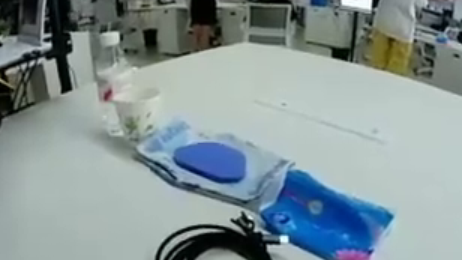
- Suppose the image is mirrored so that its top and bottom trade places. Is the cup then on the right or left side?
- Left
- Would a gripper starting at the right edge of the image have less or more risk of hitting the cup than one at the left edge?
- Less
